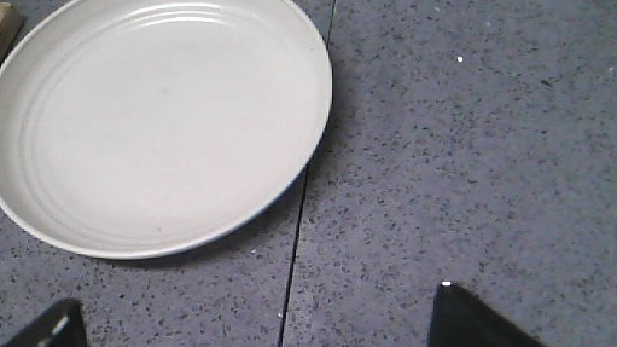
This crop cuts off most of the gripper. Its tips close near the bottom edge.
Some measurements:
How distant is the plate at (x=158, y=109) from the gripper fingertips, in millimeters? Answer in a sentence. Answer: The plate at (x=158, y=109) is located 248mm from the end effector's fingertips.
